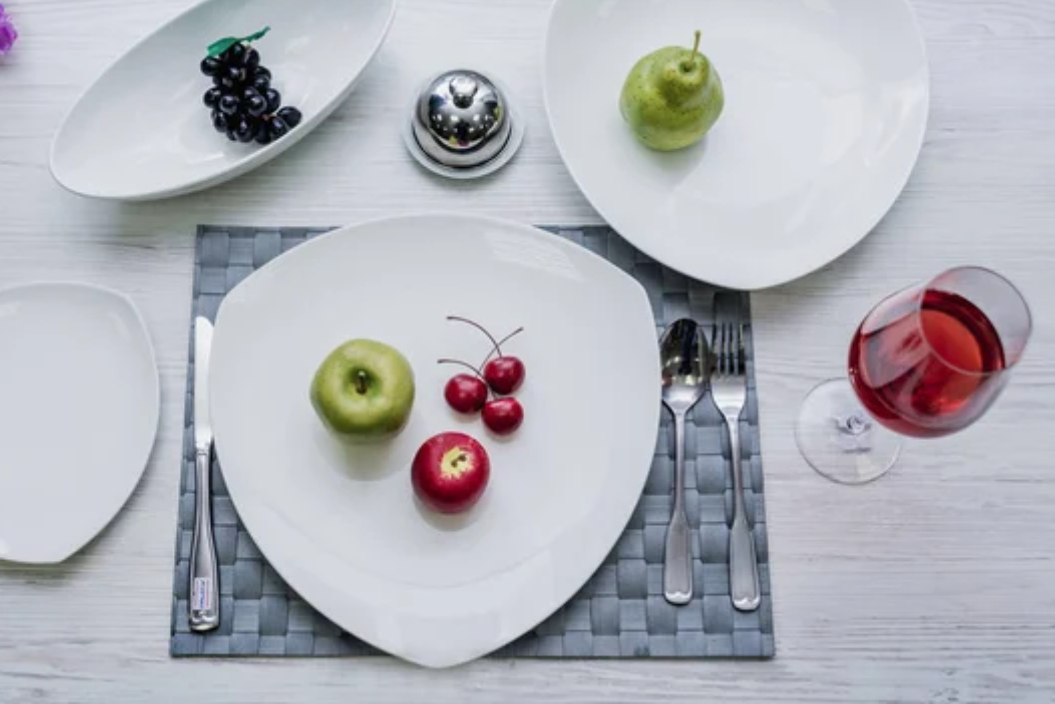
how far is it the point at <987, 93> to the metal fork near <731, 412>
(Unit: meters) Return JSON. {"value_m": 0.34}
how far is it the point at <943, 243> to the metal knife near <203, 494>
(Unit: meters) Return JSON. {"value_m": 0.59}
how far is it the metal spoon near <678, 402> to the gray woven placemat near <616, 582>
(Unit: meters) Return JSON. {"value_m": 0.14}
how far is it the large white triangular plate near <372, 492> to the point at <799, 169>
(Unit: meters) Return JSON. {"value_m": 0.41}
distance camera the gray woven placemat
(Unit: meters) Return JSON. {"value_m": 1.19}
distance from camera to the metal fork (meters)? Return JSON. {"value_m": 1.21}
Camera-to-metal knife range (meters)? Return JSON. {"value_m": 1.20}
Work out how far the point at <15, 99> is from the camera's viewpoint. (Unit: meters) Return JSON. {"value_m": 1.31}
